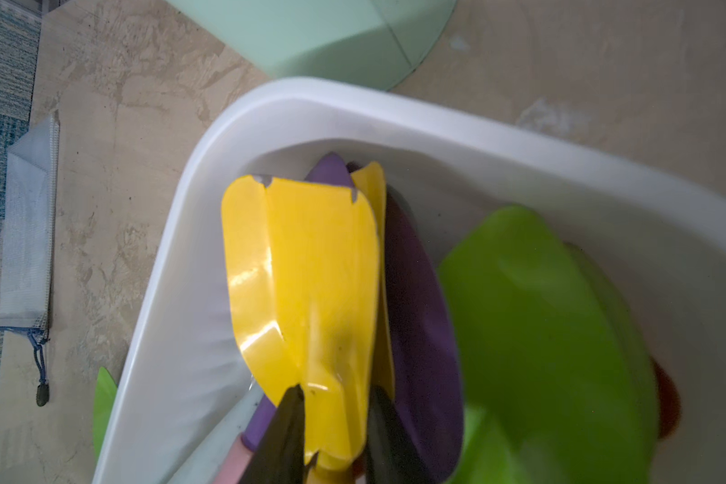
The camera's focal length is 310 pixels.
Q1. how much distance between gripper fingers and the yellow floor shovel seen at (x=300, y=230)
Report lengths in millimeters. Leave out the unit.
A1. 53

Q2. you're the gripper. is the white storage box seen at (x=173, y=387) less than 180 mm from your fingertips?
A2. Yes.

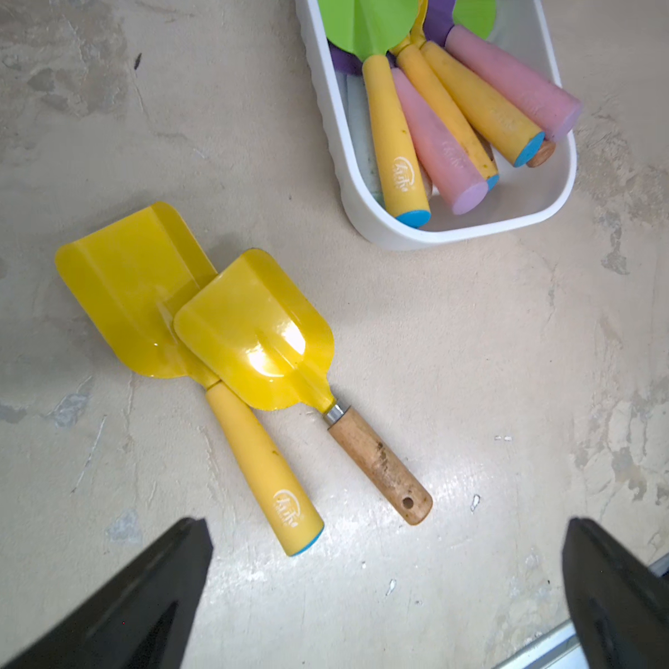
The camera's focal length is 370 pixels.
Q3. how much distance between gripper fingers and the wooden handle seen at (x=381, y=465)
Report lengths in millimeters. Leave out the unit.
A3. 142

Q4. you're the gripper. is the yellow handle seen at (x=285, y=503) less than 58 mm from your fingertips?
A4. No.

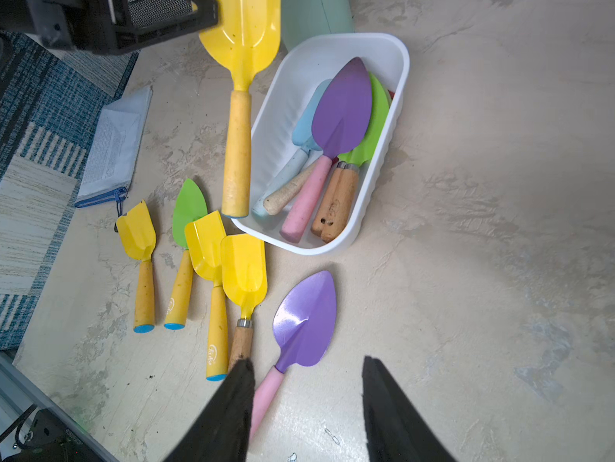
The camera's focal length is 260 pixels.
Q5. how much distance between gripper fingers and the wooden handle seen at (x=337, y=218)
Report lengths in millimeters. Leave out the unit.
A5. 199

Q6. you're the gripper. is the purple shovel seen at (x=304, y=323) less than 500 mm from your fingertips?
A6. Yes.

